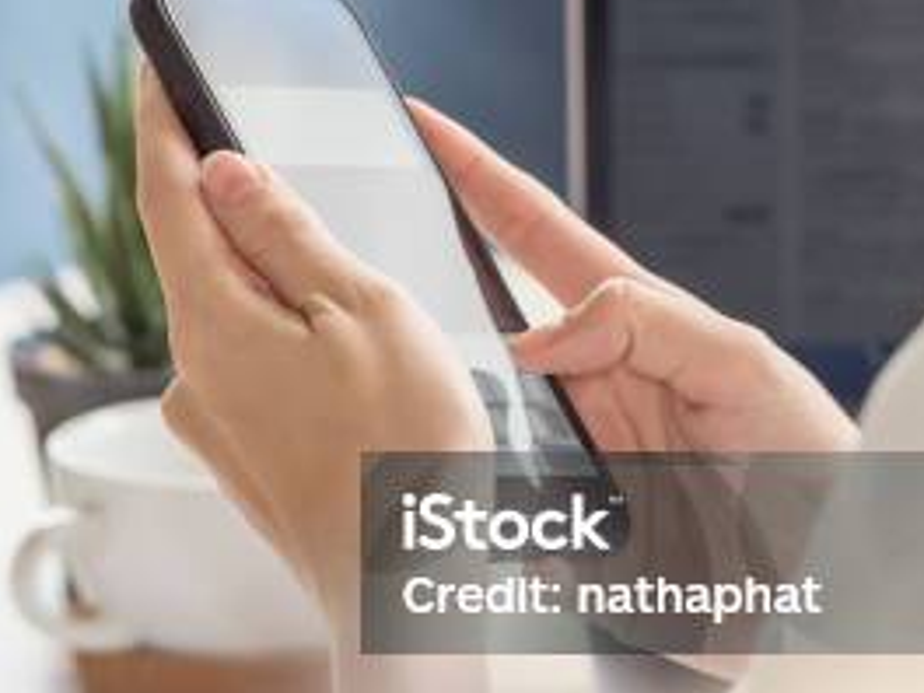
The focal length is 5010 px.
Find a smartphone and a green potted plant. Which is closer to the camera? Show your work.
Smartphone: pixel (348, 166), depth ~ 114.2 cm
Green potted plant: pixel (99, 274), depth ~ 145.9 cm
Depths: 114.2 < 145.9
Closer to the camera: smartphone
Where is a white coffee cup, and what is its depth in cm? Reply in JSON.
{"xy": [152, 551], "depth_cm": 128.4}
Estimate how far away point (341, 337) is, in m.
1.047
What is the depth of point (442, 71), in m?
2.204
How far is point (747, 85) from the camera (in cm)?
148.8
